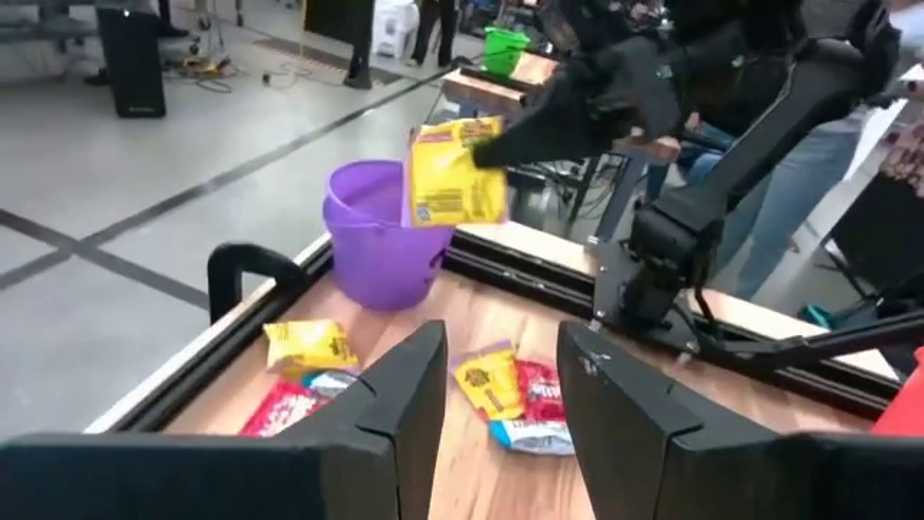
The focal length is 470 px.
As a shutter curtain closes across the frame starting from the left, which is hidden last, the yellow sour-candy packet seen at (482, 367) or the red wrapper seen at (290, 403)? Format: JSON
Answer:
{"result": "the yellow sour-candy packet"}
Using screen coordinates where y increases downward, is the dy needed to move a cursor from the yellow sour-candy packet seen at (482, 367) to the yellow candy packet seen at (454, 192) positive or negative? Format: JSON
Answer:
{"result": "negative"}
Would rotating the camera to the right push the red wrapper further from the centre of view? Format: JSON
Answer:
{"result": "yes"}
